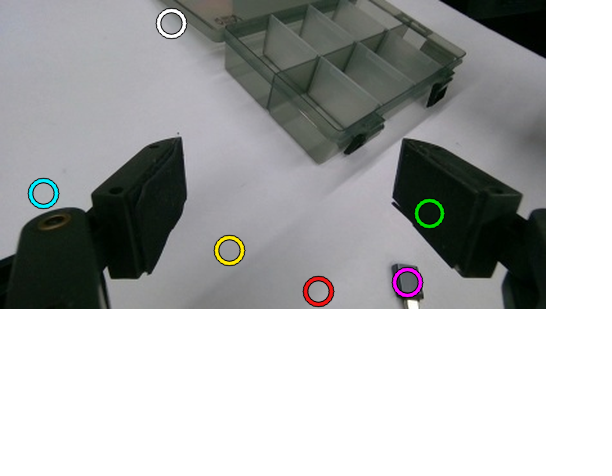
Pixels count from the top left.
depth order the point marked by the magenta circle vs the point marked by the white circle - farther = The point marked by the white circle.
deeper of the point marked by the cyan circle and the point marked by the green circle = The point marked by the cyan circle.
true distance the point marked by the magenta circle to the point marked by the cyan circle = 9 inches.
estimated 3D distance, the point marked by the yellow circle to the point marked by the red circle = 2 inches.
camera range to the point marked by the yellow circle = 6 inches.
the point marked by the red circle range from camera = 6 inches.
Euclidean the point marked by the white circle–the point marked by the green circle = 11 inches.
